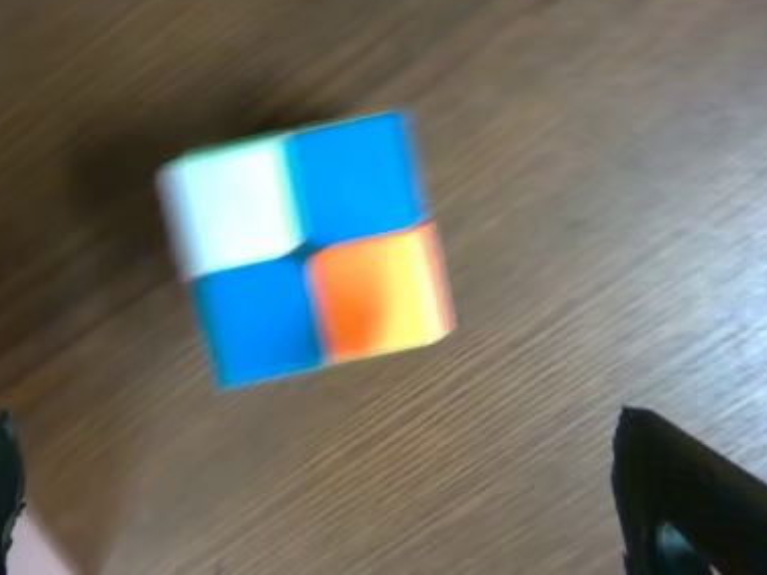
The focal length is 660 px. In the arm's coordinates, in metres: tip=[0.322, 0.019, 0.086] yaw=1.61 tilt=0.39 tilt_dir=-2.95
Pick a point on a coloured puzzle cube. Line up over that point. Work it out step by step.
Coloured puzzle cube: at (302, 235)
Spot straight below the gripper: (313, 360)
Error right in the picture ≈ -0.002 m
Error up in the picture ≈ 0.026 m
Picture right, in the arm's axes = (cos(yaw), sin(yaw)) = (cos(1.61), sin(1.61)) = (-0.039, 0.999)
Picture up, in the arm's axes = (-sin(yaw), cos(yaw)) = (-0.999, -0.039)
Move = error right × picture right + error up × picture up = -0.002 × (-0.039, 0.999) + 0.026 × (-0.999, -0.039) = (-0.026, -0.003) m
Goal = tip + move = (0.322, 0.019) + (-0.026, -0.003) = (0.296, 0.016) m
Distance to move = √((-0.026)² + (-0.003)²) = 0.026 m
Lined up before the move (within 0.02 m)? 0.026 ≥ 0.02, so no
